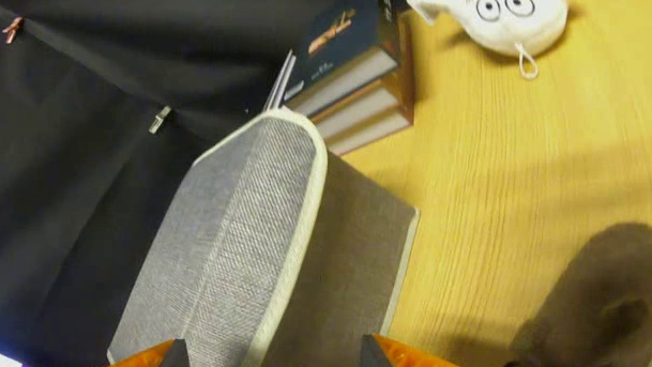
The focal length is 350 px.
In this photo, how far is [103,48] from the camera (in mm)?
922

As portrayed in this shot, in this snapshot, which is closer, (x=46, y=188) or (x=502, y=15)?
(x=502, y=15)

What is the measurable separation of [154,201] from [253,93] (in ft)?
1.696

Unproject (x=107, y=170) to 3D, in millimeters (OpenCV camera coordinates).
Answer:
(-709, -58, 992)

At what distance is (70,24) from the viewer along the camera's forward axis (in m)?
0.825

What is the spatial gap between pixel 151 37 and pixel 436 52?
32.69 inches

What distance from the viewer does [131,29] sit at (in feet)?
2.756

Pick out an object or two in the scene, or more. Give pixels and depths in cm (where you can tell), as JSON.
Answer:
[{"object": "yellow wooden table", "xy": [599, 146]}, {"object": "black cloth wall", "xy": [10, 178], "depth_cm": 78.2}, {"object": "grey fabric storage box", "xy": [267, 285], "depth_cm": 19.3}]

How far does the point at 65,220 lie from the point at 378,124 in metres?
0.997

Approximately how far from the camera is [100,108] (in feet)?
3.333

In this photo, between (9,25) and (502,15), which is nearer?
(502,15)

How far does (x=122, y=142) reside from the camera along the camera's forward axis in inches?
41.07

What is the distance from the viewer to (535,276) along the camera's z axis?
0.214 m

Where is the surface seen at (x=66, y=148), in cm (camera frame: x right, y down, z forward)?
(-83.8, -14.9, 92.1)

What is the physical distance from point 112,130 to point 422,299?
1.151m

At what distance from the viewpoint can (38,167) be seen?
848 mm

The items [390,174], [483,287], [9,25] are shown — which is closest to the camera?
[483,287]

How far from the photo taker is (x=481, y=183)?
0.981ft
